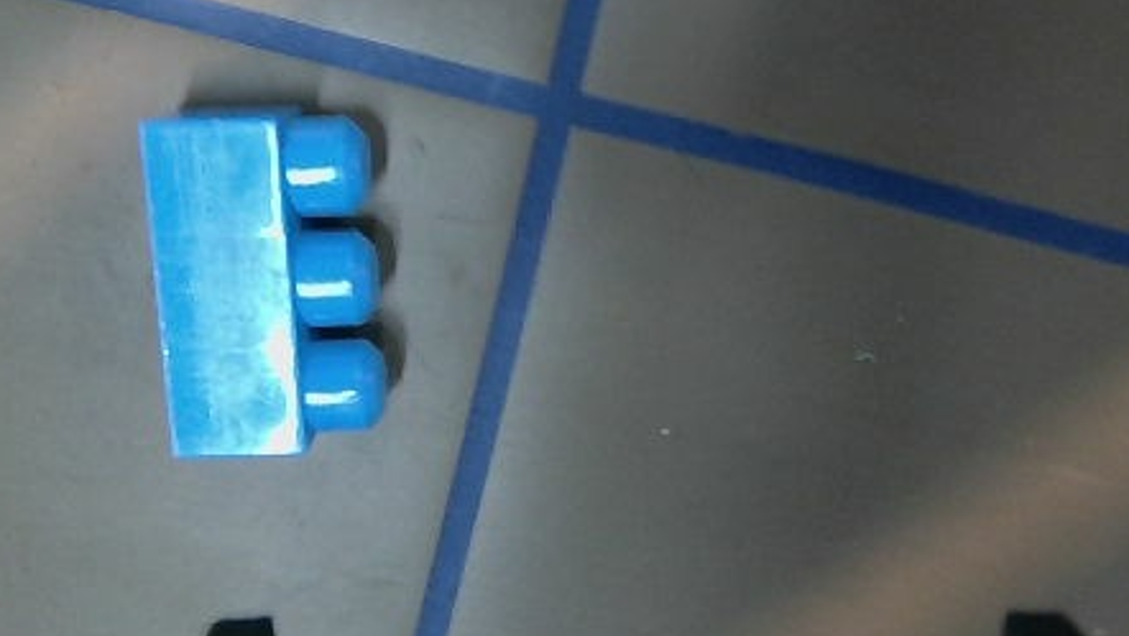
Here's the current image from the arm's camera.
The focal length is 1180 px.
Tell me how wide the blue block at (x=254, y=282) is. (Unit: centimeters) The width of the blue block at (x=254, y=282) is 5.9 cm.
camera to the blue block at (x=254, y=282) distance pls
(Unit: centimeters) Looking through the camera, the blue block at (x=254, y=282) is about 32.0 cm away.
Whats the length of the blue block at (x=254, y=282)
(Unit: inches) The estimate for the length of the blue block at (x=254, y=282) is 3.7 in.
